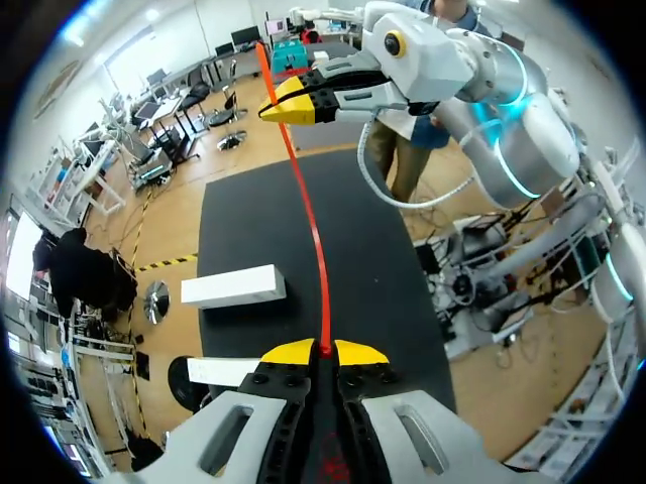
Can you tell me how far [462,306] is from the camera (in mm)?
1116

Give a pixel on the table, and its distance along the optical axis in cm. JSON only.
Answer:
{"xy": [394, 304], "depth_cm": 55.3}

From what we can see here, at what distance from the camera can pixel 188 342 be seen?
4.022 ft

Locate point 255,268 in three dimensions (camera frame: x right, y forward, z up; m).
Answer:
(-0.173, 0.491, -0.046)

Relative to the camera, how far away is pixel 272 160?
1877 millimetres

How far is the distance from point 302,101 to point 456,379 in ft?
5.282

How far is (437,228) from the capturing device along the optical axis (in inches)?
59.15

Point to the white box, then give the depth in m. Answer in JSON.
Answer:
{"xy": [232, 286], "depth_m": 0.475}

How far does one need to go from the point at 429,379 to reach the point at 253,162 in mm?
2121

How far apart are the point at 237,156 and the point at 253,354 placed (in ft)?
6.759

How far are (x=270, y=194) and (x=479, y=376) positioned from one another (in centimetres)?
171.4

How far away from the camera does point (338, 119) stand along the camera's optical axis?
0.542 feet

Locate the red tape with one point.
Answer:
(318, 248)

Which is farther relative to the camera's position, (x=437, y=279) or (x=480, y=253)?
(x=437, y=279)

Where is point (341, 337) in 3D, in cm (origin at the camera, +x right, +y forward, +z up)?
(3.5, 52.4, -22.9)

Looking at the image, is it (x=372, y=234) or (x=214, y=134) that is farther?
(x=214, y=134)

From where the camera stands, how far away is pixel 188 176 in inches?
74.85

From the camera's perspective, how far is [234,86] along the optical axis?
3.043 metres

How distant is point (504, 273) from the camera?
3.021ft

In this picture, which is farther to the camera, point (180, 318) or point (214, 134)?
point (214, 134)
